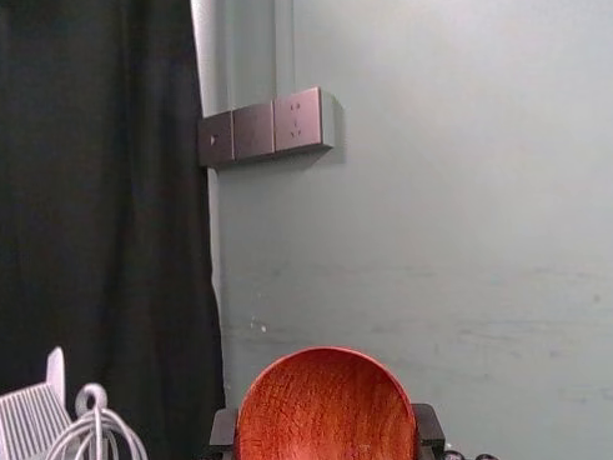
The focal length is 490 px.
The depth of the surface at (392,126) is 71.9 cm.
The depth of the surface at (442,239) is 68.0 cm.
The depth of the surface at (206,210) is 89.3 cm.
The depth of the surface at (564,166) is 59.9 cm.
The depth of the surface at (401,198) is 71.2 cm.
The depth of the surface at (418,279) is 69.7 cm.
